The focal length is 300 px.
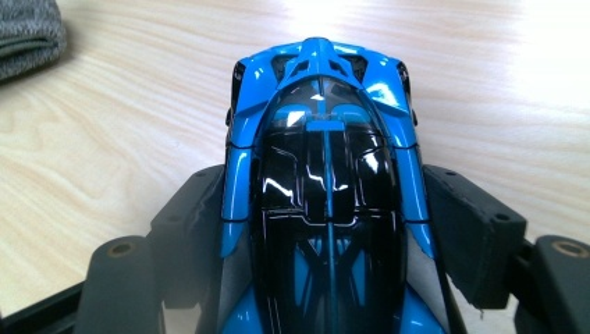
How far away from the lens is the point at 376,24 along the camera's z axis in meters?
0.198

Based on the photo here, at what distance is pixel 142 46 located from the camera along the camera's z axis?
0.786 feet

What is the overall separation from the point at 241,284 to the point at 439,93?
0.142m

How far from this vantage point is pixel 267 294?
7.0cm

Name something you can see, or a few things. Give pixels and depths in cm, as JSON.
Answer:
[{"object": "blue toy car", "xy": [323, 181], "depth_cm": 7.3}]

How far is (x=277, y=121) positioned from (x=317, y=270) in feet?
0.135

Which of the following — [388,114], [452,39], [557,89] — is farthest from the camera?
[452,39]

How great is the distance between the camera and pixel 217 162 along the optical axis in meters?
0.164

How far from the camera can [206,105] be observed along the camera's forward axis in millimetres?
190

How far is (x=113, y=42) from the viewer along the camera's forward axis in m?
0.252

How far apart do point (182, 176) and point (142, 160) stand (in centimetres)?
3.2

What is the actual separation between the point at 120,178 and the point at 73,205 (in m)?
0.029

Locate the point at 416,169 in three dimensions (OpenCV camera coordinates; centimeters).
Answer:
(3.3, 0.1, 8.2)

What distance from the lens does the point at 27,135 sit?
209 millimetres

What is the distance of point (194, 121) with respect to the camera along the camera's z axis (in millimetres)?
184

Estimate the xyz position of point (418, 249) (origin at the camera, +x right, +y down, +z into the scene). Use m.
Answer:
(0.030, 0.020, 0.074)

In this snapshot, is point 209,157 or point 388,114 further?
point 209,157

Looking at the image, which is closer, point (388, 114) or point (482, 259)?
point (482, 259)
